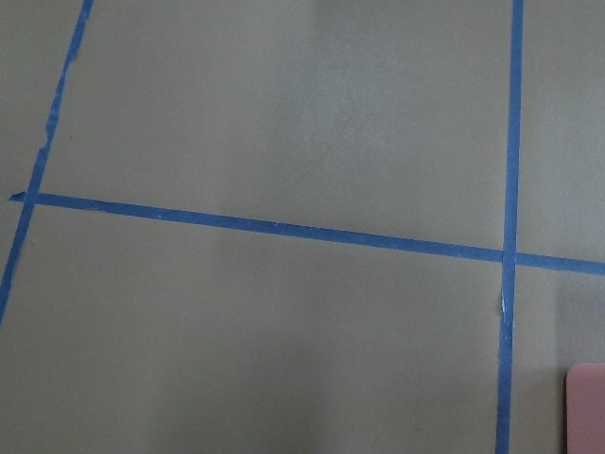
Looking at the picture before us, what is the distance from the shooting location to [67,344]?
33.7 centimetres

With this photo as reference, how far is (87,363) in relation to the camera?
333 mm

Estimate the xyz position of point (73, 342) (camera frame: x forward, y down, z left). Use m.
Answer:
(0.337, 0.090, 0.178)

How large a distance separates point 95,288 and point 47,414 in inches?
3.85

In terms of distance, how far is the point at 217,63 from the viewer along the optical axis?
0.388 meters

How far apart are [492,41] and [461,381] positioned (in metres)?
0.292

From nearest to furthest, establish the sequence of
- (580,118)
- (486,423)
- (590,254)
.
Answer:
(486,423) < (590,254) < (580,118)

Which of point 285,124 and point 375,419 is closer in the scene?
point 375,419

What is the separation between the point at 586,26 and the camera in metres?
0.391

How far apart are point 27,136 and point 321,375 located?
0.318 metres

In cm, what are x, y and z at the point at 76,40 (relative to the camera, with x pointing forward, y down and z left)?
(39.6, -16.8, 20.7)

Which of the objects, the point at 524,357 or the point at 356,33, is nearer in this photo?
the point at 524,357

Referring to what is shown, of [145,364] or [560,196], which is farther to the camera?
[560,196]

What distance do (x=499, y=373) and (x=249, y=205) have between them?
232 millimetres

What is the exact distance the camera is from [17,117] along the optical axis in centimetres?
37.9

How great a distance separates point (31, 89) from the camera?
1.263 feet

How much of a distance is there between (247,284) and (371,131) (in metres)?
0.164

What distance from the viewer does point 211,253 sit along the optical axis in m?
0.351

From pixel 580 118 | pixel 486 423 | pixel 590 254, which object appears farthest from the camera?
pixel 580 118

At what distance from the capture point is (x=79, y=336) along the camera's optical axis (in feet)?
1.109

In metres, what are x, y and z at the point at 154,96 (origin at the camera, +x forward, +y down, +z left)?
(0.382, -0.112, 0.130)

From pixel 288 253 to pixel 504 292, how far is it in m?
0.171

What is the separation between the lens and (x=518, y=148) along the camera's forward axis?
0.366 metres
